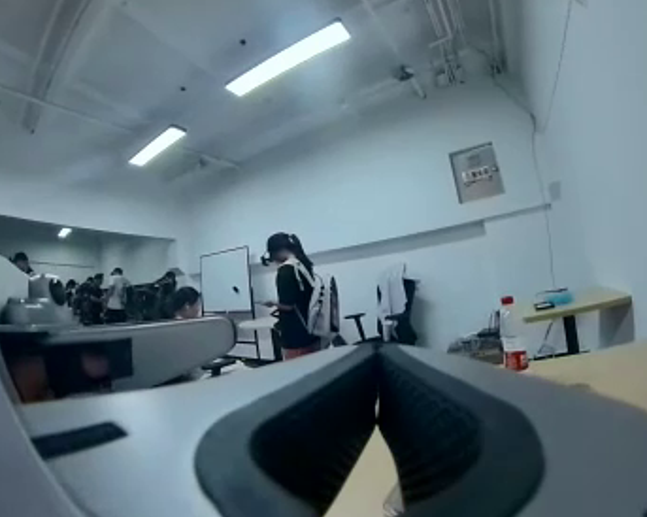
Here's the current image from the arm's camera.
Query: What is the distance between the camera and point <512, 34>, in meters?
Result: 1.66
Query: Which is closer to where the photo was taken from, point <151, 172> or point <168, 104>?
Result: point <168, 104>
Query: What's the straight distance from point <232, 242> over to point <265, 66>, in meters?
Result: 2.88
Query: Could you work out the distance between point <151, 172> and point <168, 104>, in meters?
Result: 1.84
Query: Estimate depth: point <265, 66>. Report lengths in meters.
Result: 2.00
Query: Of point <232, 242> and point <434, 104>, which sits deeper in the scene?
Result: point <232, 242>
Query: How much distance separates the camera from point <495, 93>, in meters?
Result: 2.25
